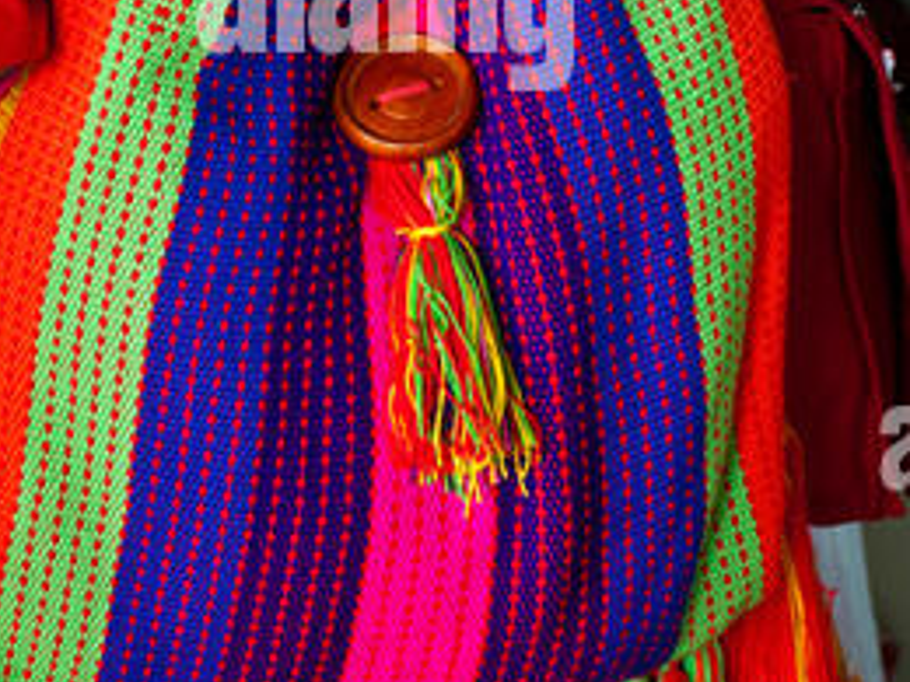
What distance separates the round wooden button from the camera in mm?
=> 646
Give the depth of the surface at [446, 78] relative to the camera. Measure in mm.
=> 650
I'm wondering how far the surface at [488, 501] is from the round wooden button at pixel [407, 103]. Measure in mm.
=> 129
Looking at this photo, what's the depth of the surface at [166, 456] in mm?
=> 636
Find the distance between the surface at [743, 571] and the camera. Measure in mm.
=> 695
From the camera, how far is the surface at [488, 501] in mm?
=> 656
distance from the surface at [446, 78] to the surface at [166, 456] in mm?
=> 145
